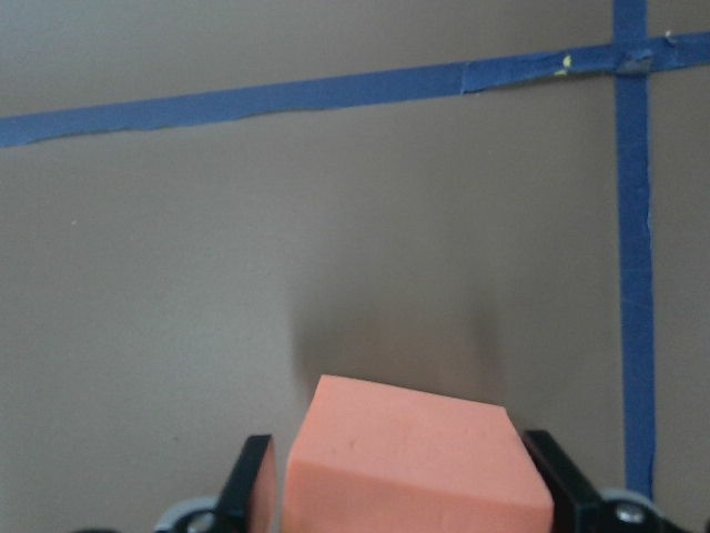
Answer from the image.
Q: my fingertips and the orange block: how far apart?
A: Roughly 4.6 centimeters
